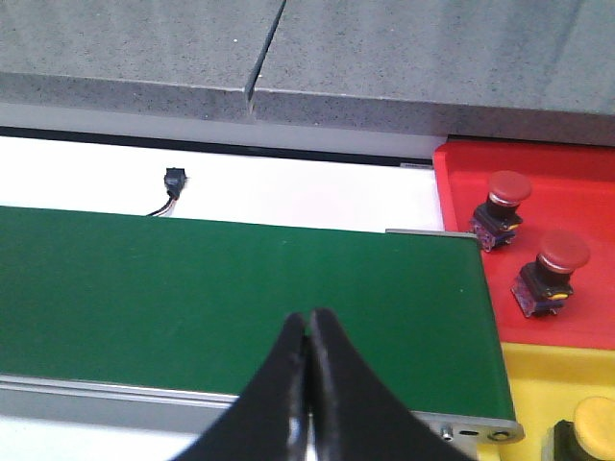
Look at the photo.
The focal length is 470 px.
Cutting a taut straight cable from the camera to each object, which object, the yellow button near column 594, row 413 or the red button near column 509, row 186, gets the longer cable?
The red button
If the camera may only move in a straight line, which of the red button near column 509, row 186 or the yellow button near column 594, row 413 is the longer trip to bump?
The red button
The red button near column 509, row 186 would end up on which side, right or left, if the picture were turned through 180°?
Left
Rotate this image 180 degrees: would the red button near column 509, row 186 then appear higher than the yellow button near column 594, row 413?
No
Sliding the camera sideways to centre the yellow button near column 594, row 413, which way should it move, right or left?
Right
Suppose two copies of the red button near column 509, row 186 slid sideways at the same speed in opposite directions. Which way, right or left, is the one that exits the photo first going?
Right
